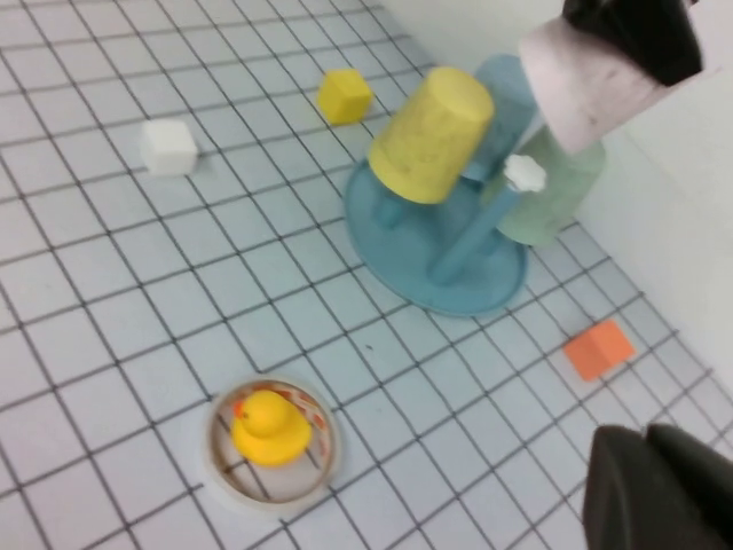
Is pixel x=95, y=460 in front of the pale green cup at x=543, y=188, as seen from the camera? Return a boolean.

true

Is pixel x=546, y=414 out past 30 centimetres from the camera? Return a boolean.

true

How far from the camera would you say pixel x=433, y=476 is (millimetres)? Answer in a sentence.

The depth of pixel x=433, y=476 is 501 millimetres.

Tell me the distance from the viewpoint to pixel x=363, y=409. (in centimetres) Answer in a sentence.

The depth of pixel x=363, y=409 is 51 centimetres.

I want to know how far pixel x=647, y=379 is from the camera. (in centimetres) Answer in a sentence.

Along the camera's viewing axis, pixel x=647, y=379 is 64 centimetres out.

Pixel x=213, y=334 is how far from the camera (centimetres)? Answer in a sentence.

Seen from the camera, pixel x=213, y=334 lies at a depth of 49 centimetres.

